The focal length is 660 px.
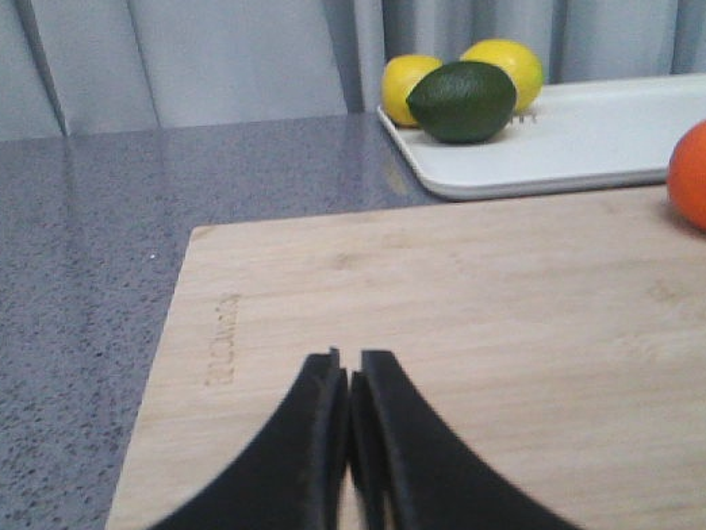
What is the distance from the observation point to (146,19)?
621 mm

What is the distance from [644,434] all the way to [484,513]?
0.16 meters

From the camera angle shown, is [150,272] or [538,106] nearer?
[150,272]

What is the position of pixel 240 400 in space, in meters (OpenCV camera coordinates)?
(-0.039, 0.046, 0.229)

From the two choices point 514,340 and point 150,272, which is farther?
point 150,272

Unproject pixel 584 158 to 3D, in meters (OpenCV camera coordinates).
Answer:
(0.172, -0.079, 0.492)

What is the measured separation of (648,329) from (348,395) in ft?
0.59

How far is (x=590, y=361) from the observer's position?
241 mm

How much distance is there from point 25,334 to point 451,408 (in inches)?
8.11

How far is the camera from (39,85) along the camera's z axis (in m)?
0.62

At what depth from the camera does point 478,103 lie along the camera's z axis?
509 millimetres

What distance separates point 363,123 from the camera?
2.097 ft

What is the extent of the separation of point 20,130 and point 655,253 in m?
0.57

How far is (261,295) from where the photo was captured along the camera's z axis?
0.30 metres

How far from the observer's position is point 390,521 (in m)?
0.08

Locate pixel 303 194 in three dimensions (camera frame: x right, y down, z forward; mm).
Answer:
(-35, -50, 467)

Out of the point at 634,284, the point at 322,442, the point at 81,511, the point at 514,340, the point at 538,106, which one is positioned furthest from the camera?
the point at 538,106

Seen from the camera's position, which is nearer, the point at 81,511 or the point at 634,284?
the point at 81,511

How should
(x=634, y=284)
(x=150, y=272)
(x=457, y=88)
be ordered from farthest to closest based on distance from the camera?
1. (x=457, y=88)
2. (x=150, y=272)
3. (x=634, y=284)

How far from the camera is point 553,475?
0.633 feet

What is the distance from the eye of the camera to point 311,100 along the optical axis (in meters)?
0.67

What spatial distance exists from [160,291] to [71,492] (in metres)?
0.14
